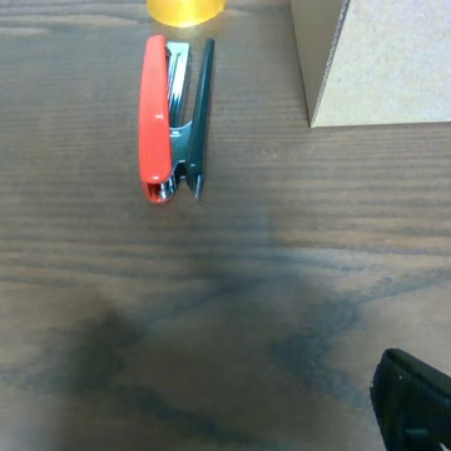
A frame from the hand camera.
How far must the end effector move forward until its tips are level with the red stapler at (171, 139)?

12.9cm.

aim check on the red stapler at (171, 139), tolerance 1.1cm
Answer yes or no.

No.

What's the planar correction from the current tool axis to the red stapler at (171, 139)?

Left 0.4cm, then up 2.2cm.

